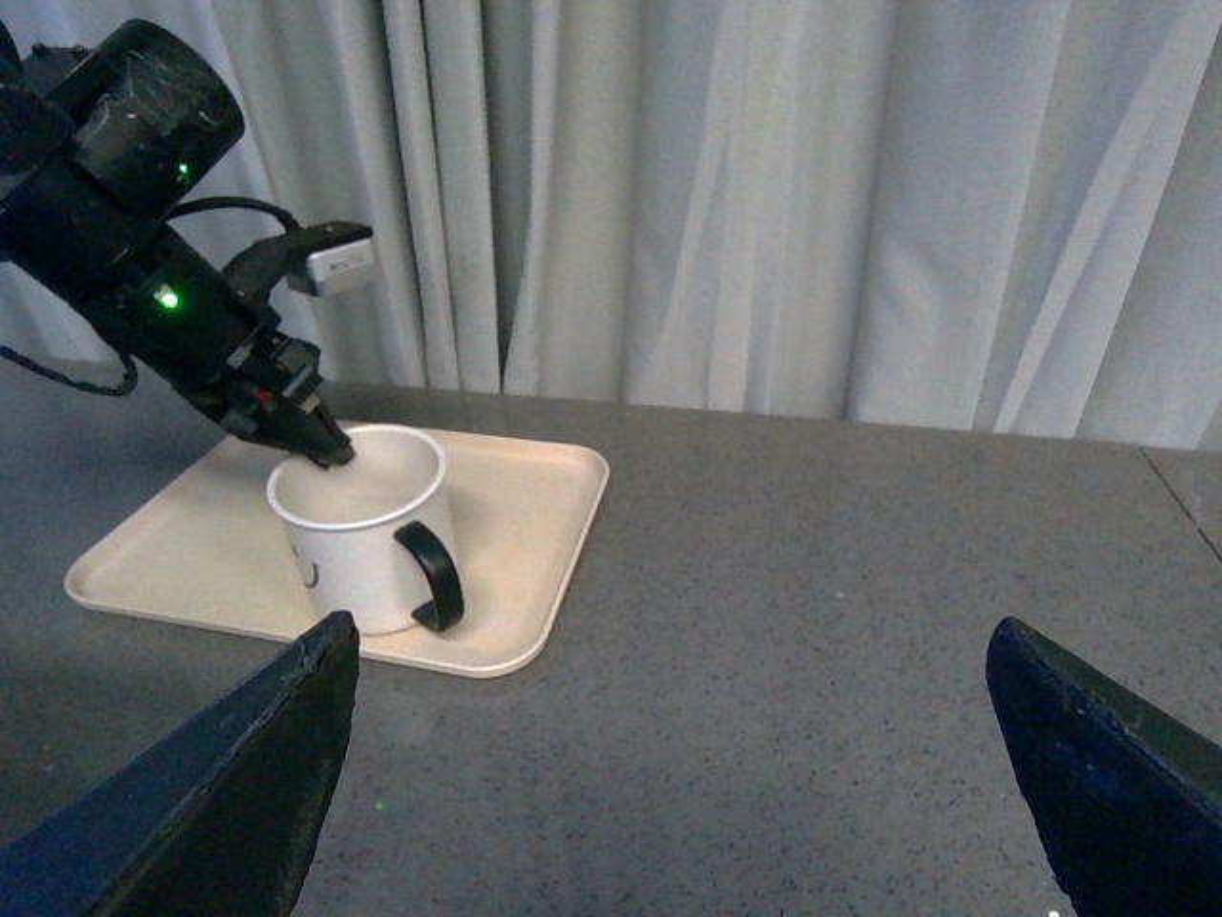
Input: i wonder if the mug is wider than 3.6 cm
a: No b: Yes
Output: b: Yes
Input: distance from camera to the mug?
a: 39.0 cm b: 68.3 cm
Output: a: 39.0 cm
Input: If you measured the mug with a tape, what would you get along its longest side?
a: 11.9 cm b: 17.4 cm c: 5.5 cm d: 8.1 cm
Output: a: 11.9 cm
